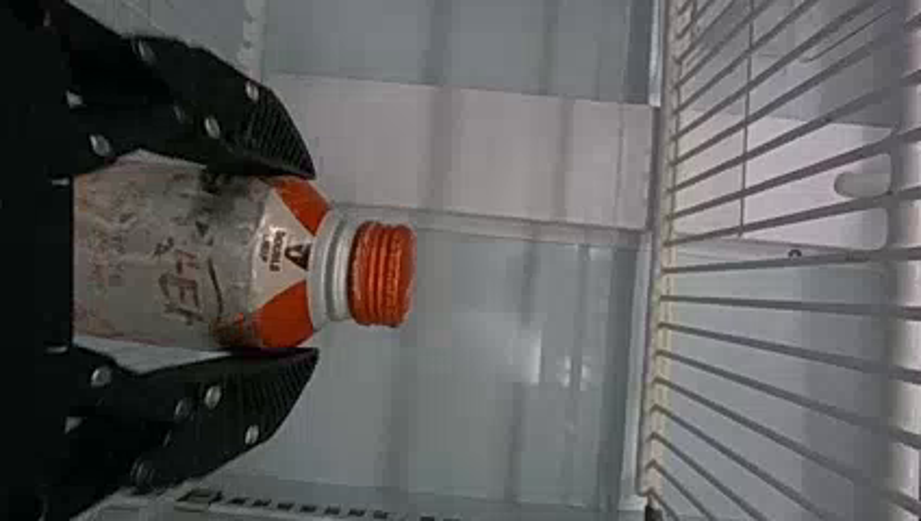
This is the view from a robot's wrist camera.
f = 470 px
Jaw opening for the orange cap seen at x=381, y=270?
Options: 0.3 cm | 0.6 cm | 2.2 cm | 1.1 cm
=> 2.2 cm
how far away is the bottle seen at x=222, y=261 from the camera in this shot
Options: 14.0 cm | 6.4 cm
=> 14.0 cm
Along its longest axis, how long is the orange cap seen at x=381, y=270?
Options: 3.4 cm | 1.7 cm
=> 3.4 cm
